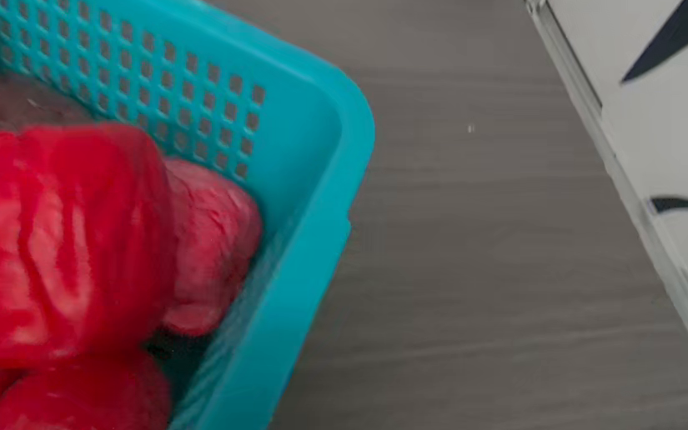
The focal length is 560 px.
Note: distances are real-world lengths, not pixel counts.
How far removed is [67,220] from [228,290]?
0.088 m

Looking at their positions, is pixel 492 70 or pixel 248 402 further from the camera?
pixel 492 70

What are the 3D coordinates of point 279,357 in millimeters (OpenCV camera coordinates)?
(-17, 36, 161)

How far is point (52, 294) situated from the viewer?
161 mm

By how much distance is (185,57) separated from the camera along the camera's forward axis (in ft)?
0.775

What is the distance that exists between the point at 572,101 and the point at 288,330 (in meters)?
0.329

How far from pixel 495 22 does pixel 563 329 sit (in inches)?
9.55

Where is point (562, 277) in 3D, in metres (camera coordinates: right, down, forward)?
(0.127, 0.032, 0.327)

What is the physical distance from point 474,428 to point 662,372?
118 mm

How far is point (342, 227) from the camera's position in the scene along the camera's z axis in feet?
0.622

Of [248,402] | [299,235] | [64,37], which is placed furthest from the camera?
[64,37]

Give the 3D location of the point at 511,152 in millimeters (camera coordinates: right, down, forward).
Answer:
(113, -40, 371)

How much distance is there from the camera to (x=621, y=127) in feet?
1.501

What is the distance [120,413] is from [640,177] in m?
0.408

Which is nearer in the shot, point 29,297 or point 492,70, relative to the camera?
point 29,297

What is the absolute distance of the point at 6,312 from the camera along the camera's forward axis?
16.0cm

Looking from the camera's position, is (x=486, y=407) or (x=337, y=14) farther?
(x=337, y=14)

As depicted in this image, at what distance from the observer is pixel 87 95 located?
270 mm

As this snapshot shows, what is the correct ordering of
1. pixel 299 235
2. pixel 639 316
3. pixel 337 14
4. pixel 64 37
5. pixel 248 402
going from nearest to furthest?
pixel 248 402
pixel 299 235
pixel 64 37
pixel 639 316
pixel 337 14

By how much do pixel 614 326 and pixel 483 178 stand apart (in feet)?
0.353

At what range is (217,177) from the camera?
24.5cm

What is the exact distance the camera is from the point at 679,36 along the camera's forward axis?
1.297 feet

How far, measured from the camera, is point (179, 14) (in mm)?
225
